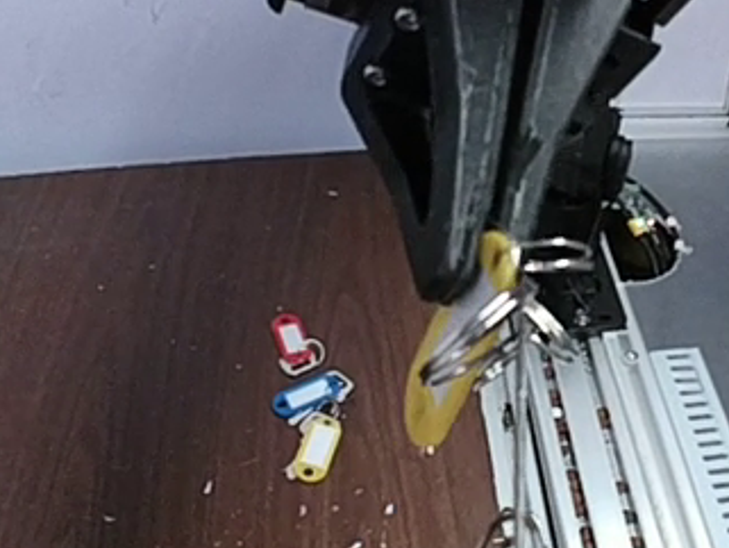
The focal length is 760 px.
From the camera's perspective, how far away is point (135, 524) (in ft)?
1.494

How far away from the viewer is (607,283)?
569 mm

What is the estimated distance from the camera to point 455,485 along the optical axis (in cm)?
46.2

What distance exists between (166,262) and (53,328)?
4.40 inches

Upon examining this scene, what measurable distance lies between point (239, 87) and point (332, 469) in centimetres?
42.4

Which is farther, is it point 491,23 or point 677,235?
point 677,235

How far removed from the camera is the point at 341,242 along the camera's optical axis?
640mm

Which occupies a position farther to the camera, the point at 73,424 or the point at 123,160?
the point at 123,160

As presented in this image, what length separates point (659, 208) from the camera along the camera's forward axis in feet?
2.061

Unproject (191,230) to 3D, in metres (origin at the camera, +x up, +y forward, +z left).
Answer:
(0.036, 0.663, 0.152)

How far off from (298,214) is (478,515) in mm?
323

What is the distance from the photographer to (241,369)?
54.5cm

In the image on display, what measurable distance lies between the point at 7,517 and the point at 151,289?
0.727 ft

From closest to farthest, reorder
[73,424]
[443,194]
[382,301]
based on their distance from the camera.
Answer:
[443,194], [73,424], [382,301]

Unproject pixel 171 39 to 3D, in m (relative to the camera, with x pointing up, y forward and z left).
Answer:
(0.225, 0.714, 0.194)

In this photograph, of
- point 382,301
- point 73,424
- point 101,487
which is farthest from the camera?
point 382,301

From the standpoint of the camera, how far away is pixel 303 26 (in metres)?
0.704

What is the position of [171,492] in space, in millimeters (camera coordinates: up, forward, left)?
(-139, 472, 127)

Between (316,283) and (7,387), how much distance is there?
25.8cm

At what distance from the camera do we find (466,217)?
0.143 m

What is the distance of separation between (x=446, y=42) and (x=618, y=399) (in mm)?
405

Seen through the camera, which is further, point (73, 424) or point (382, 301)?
point (382, 301)

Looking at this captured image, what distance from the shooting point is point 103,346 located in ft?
1.867
